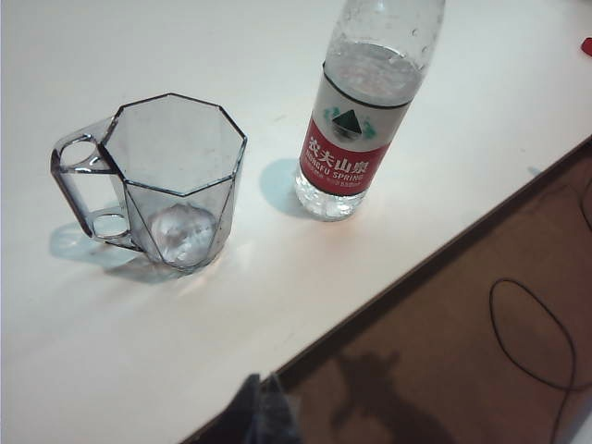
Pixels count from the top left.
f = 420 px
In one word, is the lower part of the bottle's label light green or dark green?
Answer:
Red
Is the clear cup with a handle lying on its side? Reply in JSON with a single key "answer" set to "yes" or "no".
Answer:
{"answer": "no"}
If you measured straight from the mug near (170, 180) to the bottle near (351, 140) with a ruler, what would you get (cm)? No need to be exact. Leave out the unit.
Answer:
13
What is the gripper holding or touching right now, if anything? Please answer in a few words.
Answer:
Nothing at all
